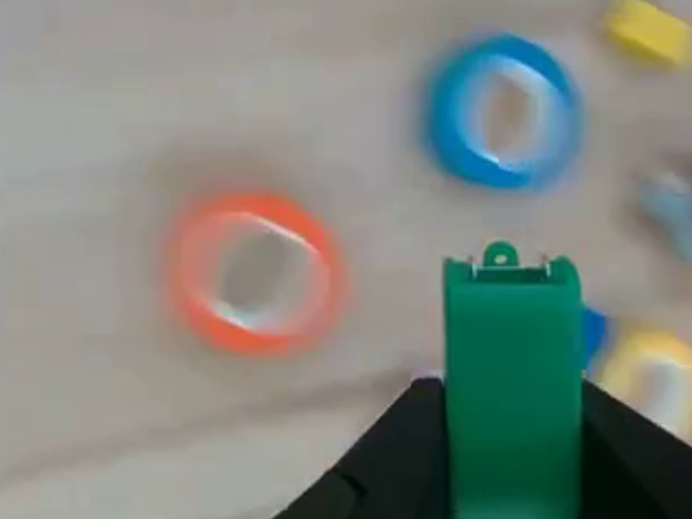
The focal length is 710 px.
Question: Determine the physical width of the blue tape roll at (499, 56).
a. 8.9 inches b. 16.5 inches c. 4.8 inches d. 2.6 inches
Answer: d.

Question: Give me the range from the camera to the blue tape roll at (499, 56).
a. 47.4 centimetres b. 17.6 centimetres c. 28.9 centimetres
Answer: c.

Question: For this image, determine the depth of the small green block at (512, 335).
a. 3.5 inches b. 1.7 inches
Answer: a.

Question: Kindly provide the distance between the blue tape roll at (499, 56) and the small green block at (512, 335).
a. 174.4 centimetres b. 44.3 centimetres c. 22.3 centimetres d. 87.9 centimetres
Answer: c.

